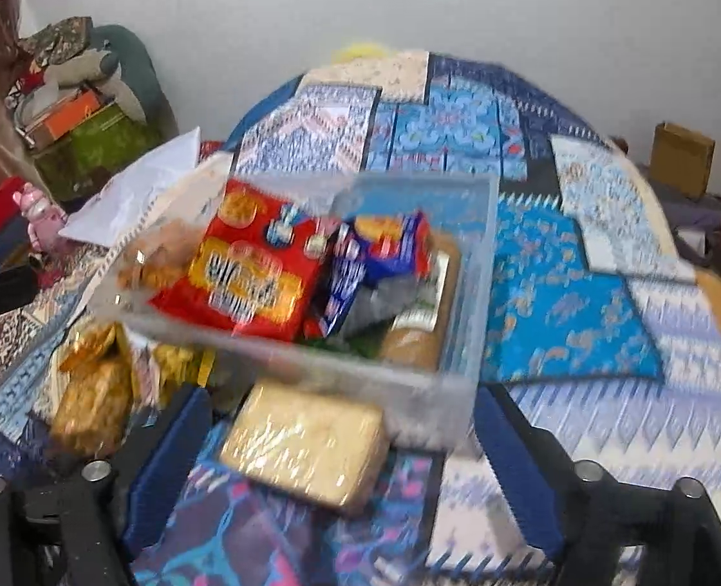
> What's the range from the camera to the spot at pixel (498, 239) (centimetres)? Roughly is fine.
32
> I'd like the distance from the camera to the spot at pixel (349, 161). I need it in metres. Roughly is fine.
0.46
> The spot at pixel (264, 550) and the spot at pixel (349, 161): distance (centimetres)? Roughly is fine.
42
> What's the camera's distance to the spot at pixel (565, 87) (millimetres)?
1080
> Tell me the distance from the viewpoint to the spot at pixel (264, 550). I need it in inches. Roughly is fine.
7
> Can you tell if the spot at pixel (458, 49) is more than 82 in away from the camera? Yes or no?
no
